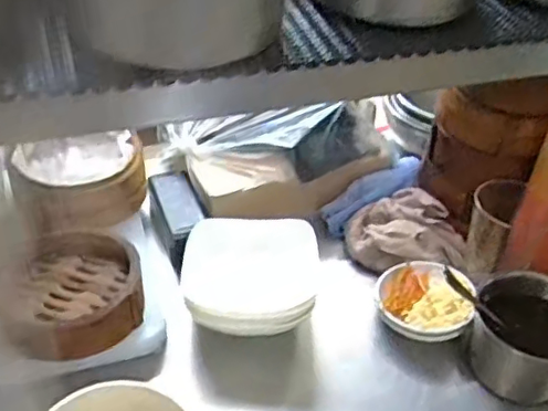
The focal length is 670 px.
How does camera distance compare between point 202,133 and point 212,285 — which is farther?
point 202,133

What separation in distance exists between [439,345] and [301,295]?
0.17m

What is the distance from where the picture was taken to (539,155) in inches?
28.06

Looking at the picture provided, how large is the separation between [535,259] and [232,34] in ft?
1.75

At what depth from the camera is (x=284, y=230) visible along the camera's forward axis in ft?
2.53

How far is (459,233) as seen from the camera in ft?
2.62

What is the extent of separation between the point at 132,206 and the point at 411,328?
0.36 metres

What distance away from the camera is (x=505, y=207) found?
2.328ft

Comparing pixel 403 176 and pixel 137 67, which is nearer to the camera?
pixel 137 67

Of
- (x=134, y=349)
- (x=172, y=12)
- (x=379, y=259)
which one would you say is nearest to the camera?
(x=172, y=12)

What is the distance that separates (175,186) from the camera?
865mm

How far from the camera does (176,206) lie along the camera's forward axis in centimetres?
83.3

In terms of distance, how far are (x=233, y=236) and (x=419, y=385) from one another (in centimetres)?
26.0

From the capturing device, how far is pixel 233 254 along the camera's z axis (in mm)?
775

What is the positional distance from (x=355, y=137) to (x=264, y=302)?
0.793ft

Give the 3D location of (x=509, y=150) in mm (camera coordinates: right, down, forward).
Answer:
(253, -59, 714)

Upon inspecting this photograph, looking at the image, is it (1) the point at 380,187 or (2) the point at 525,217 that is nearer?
(2) the point at 525,217

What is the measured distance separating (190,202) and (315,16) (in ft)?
1.53

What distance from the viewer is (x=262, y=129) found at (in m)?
0.85

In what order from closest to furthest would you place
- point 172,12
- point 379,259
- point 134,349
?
point 172,12
point 134,349
point 379,259

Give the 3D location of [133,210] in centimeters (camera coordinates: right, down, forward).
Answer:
(-17.4, 0.6, 82.4)

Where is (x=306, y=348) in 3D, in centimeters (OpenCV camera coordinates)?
(3.5, 15.6, 72.6)

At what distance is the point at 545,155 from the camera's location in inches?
27.89
